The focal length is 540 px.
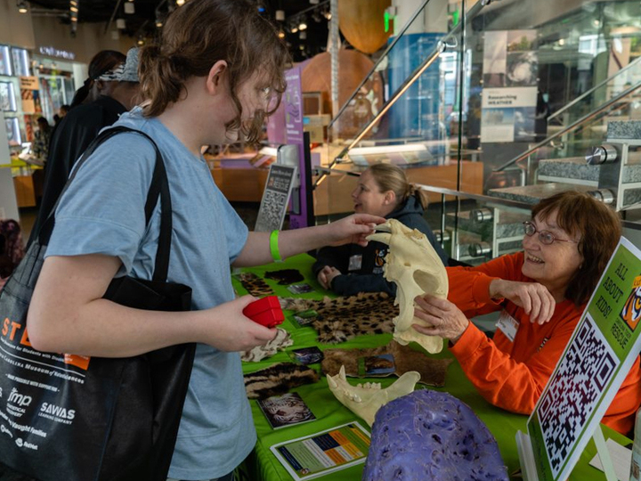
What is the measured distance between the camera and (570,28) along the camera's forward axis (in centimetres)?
675

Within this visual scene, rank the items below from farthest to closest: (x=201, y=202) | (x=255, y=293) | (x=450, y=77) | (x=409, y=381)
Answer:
(x=450, y=77)
(x=255, y=293)
(x=409, y=381)
(x=201, y=202)

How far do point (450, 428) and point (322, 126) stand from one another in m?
8.70

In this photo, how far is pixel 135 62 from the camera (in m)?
1.60

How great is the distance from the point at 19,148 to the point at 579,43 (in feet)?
37.2

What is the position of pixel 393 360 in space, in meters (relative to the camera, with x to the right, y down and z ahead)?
(0.27, 0.43, 1.95)

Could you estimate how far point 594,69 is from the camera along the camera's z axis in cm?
663

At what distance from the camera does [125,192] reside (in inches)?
34.2

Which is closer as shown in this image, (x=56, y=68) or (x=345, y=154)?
(x=345, y=154)

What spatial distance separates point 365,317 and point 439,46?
132 inches

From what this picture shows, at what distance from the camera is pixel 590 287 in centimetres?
170

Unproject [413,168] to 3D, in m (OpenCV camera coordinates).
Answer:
(1.10, -0.85, 6.38)

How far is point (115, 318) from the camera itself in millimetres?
879

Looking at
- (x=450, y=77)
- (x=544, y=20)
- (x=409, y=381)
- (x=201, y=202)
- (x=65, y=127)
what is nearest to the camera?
(x=201, y=202)

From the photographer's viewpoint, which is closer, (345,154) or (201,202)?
(201,202)

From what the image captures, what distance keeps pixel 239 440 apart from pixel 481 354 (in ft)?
2.31

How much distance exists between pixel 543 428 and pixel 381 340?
1.15 m

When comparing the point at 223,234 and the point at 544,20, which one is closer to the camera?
the point at 223,234

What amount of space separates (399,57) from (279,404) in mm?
6598

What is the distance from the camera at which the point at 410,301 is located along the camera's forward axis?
142 cm

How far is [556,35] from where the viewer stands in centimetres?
679

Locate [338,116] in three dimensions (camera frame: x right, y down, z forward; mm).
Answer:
(264, -1796, 7785)

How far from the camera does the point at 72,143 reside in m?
2.37
